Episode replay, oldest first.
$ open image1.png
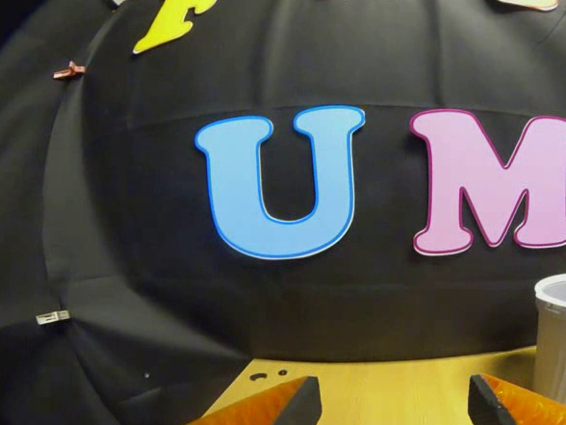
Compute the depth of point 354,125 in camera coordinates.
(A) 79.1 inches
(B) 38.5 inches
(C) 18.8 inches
(C)
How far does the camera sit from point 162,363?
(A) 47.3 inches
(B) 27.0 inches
(B)
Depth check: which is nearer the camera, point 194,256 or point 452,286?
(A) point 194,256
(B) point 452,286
(B)
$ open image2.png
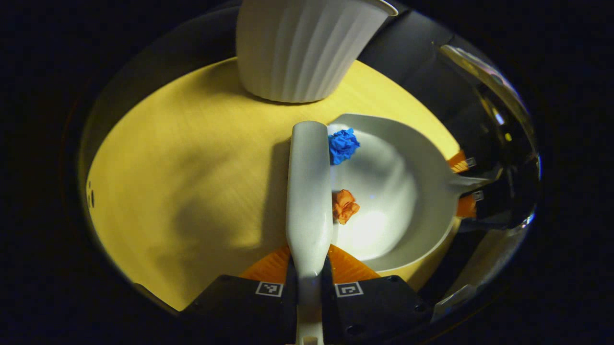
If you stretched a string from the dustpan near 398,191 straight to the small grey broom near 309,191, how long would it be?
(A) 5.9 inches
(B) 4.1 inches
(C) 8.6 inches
(A)
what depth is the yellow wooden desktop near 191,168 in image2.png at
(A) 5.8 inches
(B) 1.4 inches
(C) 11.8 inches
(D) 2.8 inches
(A)
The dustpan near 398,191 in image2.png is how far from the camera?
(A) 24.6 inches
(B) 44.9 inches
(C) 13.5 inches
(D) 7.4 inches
(D)
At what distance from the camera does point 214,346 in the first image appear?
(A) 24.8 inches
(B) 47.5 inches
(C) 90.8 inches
(A)
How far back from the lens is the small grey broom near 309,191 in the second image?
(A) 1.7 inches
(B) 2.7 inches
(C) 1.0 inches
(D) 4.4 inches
(D)
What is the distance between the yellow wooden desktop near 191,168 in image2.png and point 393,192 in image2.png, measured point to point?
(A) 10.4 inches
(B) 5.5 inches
(A)
